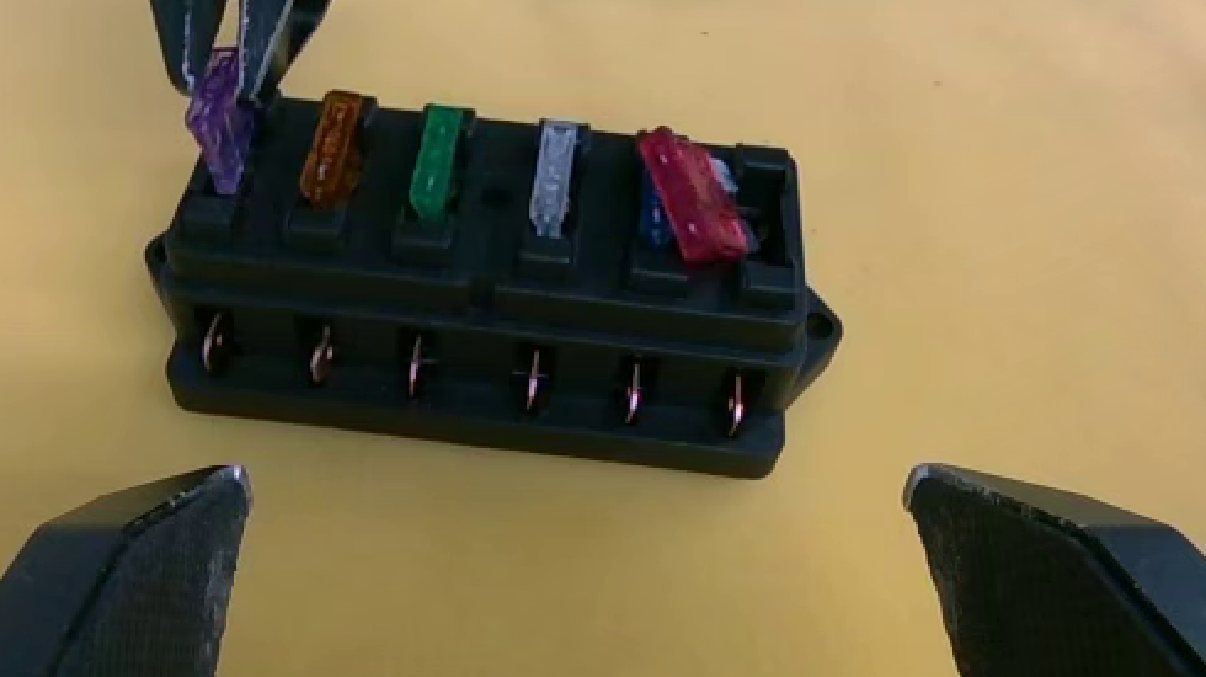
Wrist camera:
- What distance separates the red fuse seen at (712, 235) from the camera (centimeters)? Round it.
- Looks like 14 centimeters.
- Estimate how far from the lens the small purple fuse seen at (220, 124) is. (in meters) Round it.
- Looks like 0.13 meters.
